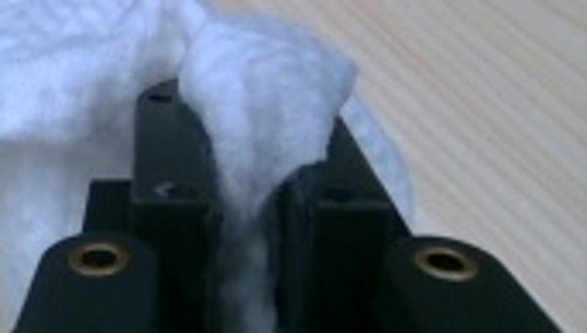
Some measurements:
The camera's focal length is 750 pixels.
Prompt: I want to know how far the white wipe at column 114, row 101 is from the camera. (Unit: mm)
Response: 81

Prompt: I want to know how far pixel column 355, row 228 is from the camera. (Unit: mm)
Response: 70

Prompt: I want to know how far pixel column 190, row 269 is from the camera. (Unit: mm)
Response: 68

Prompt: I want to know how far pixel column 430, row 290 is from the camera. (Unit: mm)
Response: 66

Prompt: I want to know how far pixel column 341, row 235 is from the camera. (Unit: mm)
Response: 70

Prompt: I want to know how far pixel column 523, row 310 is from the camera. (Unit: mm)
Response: 65

